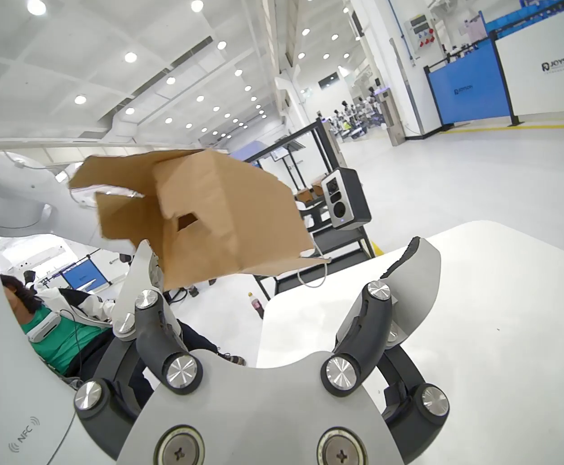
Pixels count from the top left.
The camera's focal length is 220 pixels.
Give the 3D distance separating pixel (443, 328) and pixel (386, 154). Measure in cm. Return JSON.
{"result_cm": 447.0}

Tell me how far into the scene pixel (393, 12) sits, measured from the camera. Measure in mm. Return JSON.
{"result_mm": 2916}

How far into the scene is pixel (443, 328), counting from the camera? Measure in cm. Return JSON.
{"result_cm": 34.2}

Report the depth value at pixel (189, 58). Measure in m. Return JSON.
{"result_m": 3.865}

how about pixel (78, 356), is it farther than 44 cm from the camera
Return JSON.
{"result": true}

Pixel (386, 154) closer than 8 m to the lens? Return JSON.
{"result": true}

